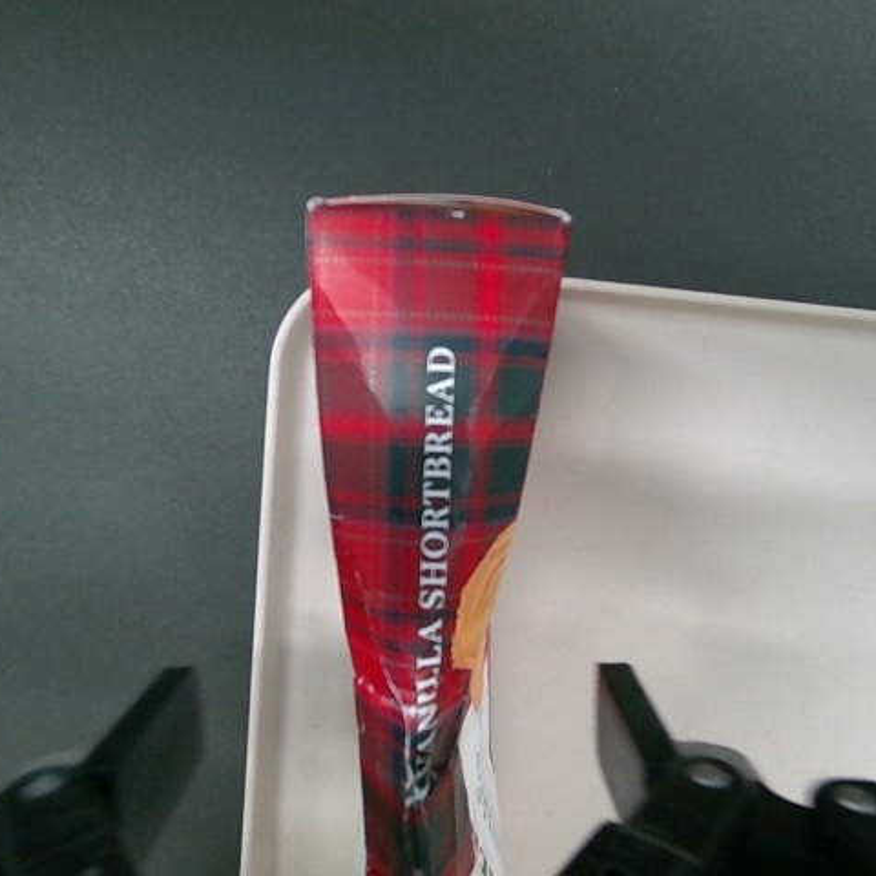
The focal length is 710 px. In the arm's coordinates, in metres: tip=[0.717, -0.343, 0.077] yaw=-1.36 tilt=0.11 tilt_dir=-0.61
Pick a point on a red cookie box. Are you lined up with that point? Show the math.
Red cookie box: pixel (431, 548)
Spot straight below the gripper: (392, 674)
Offset right in the image ≈ 0.007 m
Offset up in the image ≈ 0.041 m
Image right, in the arm's axes = (cos(yaw), sin(yaw)) = (cos(-1.36), sin(-1.36)) = (0.209, -0.978)
Image up, in the arm's axes = (-sin(yaw), cos(yaw)) = (0.978, 0.209)
Move = offset right * image right + offset up * image up = 0.007 * (0.209, -0.978) + 0.041 * (0.978, 0.209) = (0.042, 0.002) m
New position = tip + move = (0.717, -0.343) + (0.042, 0.002) = (0.759, -0.341) m
Length of the move = sqrt(0.042^2 + 0.002^2) = 0.042 m
Lined up (within 0.02 m)? 0.042 >= 0.02, so no
